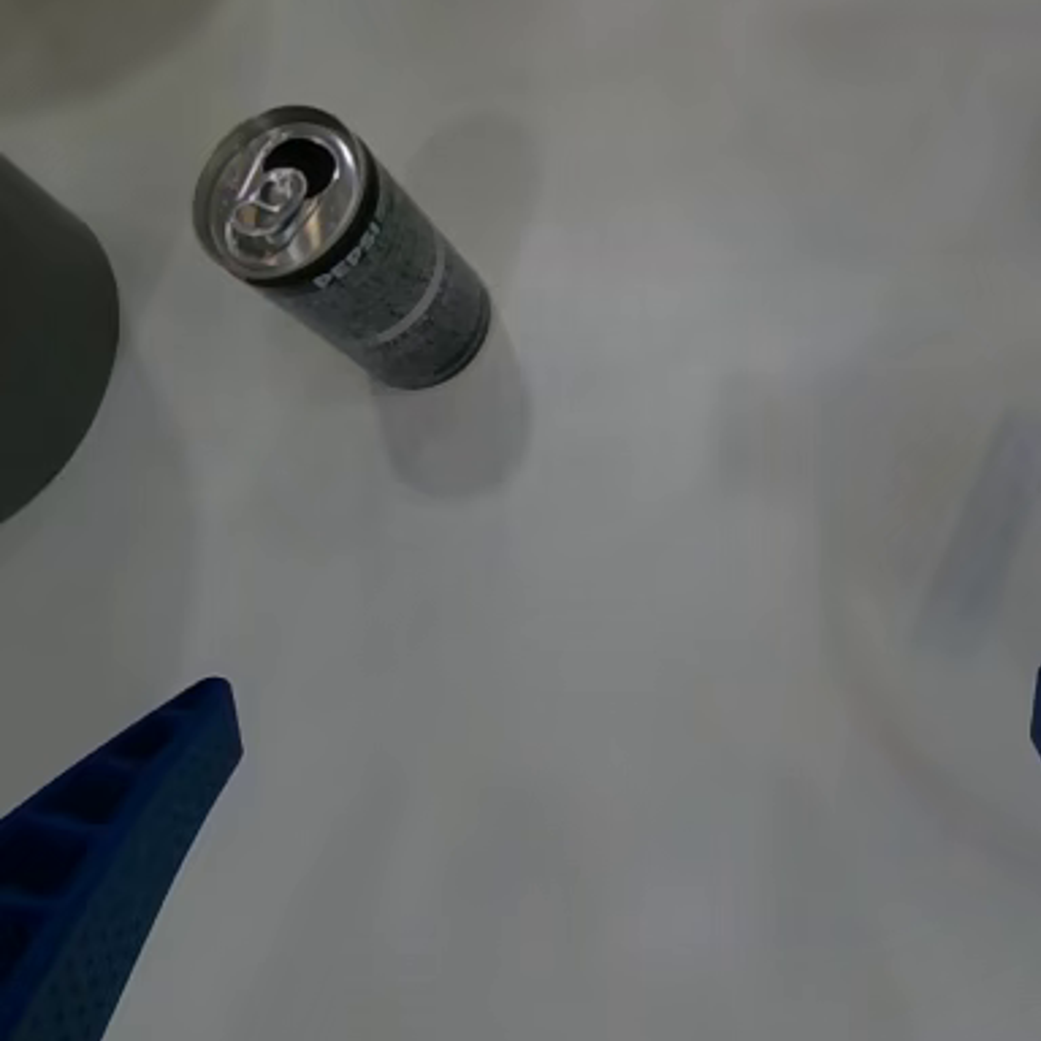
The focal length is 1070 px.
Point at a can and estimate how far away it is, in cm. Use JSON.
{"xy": [304, 212], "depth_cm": 29.0}
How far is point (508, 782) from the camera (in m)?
0.335
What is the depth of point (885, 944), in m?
0.301
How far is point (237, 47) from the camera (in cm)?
44.5
